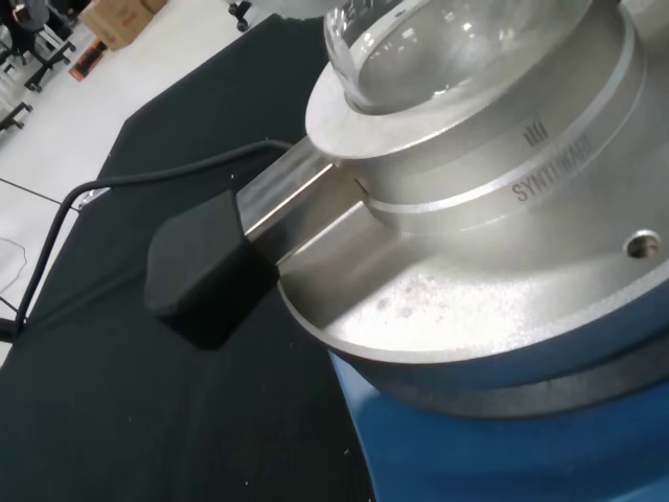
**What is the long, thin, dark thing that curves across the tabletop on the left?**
It is a cable.

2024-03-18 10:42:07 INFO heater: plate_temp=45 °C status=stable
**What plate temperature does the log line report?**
45 °C

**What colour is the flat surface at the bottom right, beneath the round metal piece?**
It is blue.

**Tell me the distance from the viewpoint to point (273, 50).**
0.592 m, roughly.

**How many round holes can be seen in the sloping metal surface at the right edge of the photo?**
One

